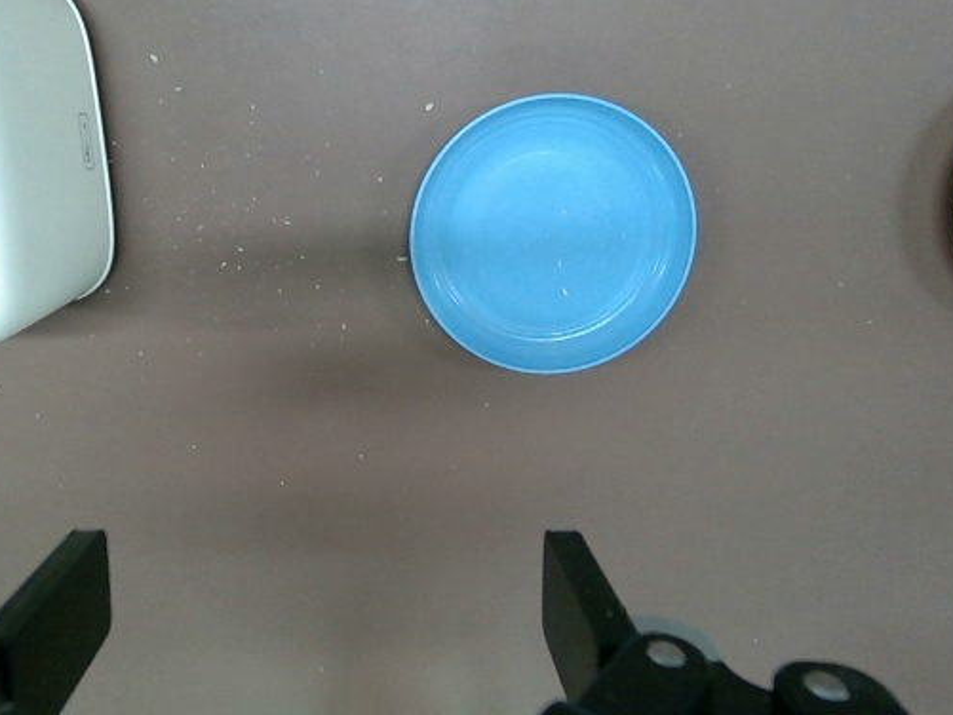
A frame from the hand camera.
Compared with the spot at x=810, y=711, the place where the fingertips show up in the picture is higher.
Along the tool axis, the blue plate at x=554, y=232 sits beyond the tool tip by 37.2 centimeters.
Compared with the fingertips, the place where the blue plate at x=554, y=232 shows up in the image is higher.
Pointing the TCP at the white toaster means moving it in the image up.
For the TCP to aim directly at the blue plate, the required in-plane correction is 13.8 centimeters to the right and 5.5 centimeters up.
